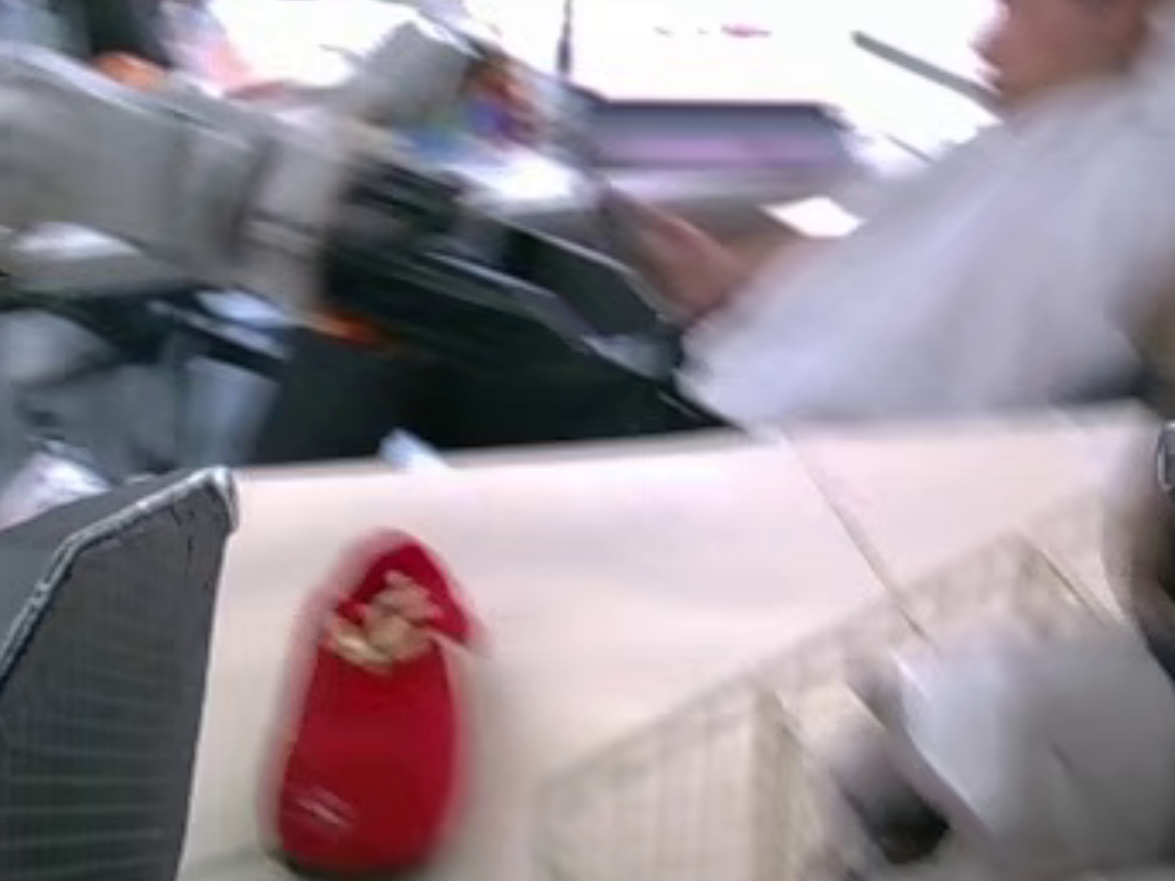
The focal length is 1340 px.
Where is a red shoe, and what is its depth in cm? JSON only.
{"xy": [363, 800], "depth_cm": 46.5}
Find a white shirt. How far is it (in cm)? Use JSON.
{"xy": [988, 285], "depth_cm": 103.0}
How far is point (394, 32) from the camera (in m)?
0.445
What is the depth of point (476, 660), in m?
0.586
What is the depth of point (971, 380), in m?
1.009
